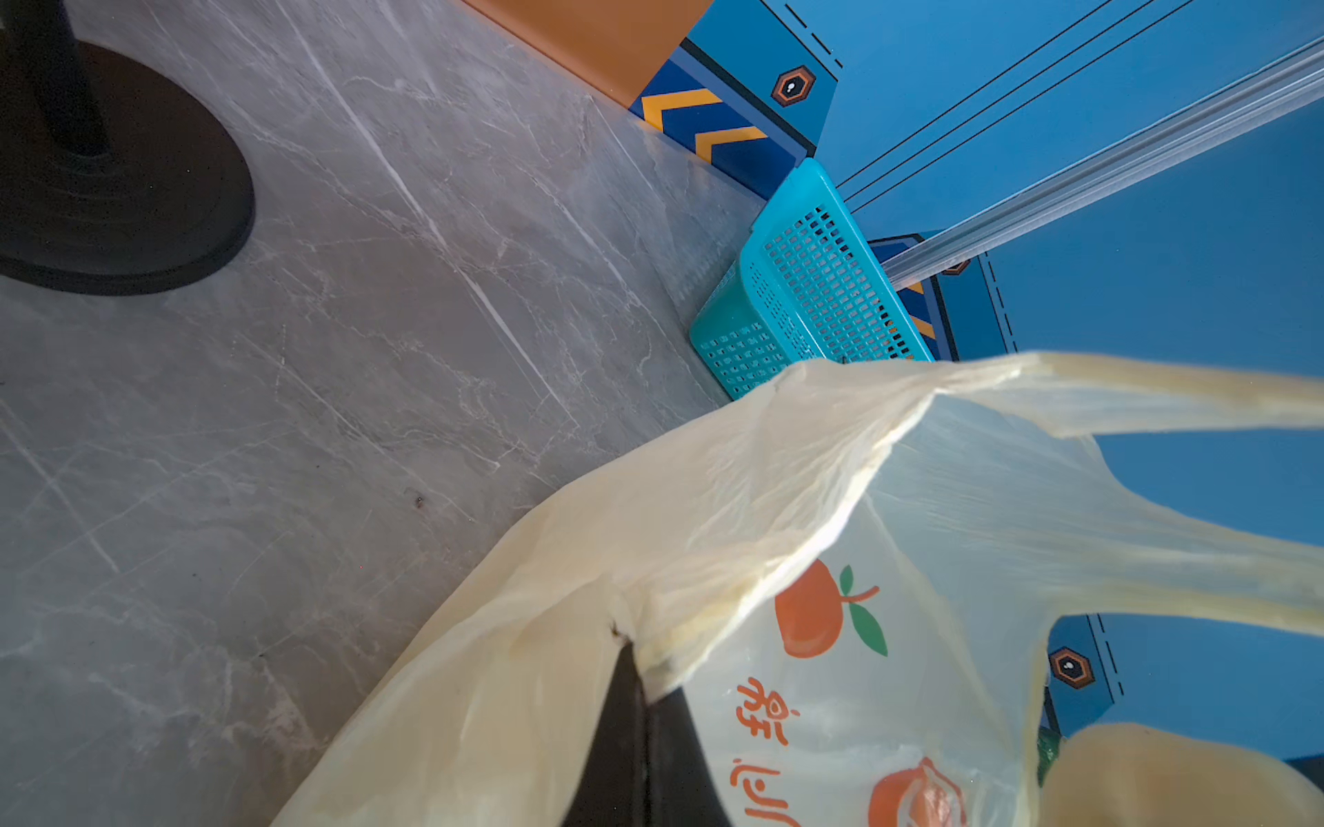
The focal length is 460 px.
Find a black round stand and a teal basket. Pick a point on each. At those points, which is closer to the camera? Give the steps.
Black round stand: pixel (126, 185), depth ≈ 21.3 cm
Teal basket: pixel (802, 300), depth ≈ 59.6 cm
Compare the depths: 21.3 < 59.6
Answer: black round stand
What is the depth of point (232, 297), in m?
0.240
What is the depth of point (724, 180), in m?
0.584
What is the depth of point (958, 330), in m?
0.784
